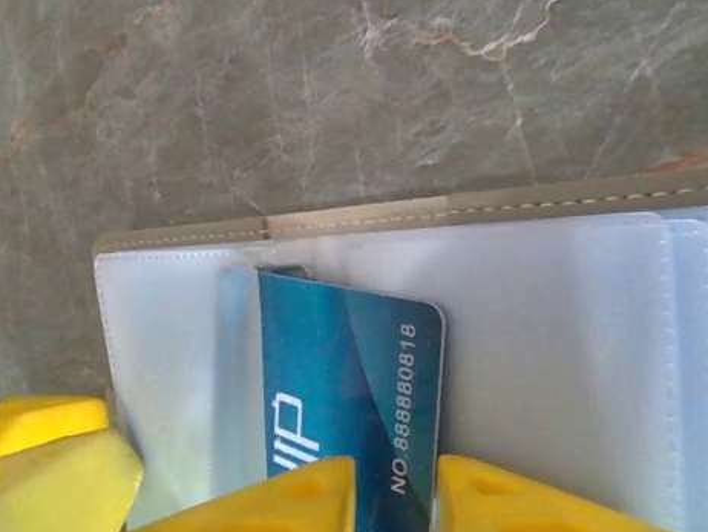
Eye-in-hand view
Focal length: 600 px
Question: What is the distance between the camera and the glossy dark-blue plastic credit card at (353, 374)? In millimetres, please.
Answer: It's roughly 100 millimetres from the lens.

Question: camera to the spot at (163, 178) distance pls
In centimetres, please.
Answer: Close to 15.1 centimetres.

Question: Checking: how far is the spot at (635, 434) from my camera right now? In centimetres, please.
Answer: The camera is 7.6 centimetres from the spot at (635, 434).

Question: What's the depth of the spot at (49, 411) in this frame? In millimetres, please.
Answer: Close to 162 millimetres.

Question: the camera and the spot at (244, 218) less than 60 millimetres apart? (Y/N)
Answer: N

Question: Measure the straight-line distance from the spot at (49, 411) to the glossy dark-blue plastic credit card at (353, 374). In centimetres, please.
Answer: Approximately 10.2 centimetres.

